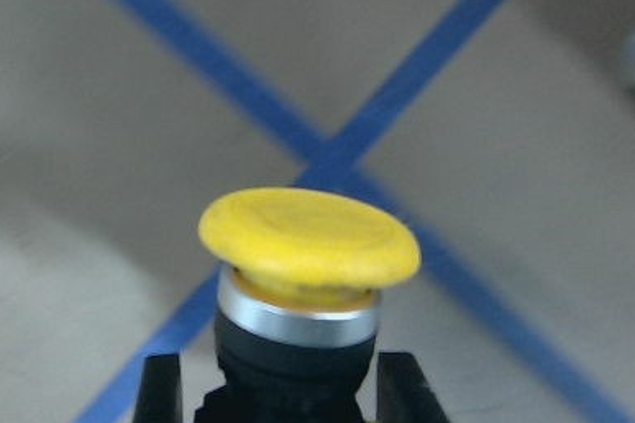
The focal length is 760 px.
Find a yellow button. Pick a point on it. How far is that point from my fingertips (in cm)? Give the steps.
Where the fingertips would meet: pixel (276, 398), depth ≈ 16.0 cm
Yellow button: pixel (306, 246), depth ≈ 13.9 cm
Forward = object depth - fingertip depth = 13.9 - 16.0 = -2.1 cm
Right of the fingertips ≈ 0.4 cm
Down from the fingertips ≈ -3.5 cm
Distance = √(forward² + right² + down²) = √((-2.1)² + 0.4² + (-3.5)²) = 4.1 cm
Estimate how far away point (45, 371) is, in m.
0.218
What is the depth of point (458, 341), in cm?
22.3
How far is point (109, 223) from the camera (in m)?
0.213
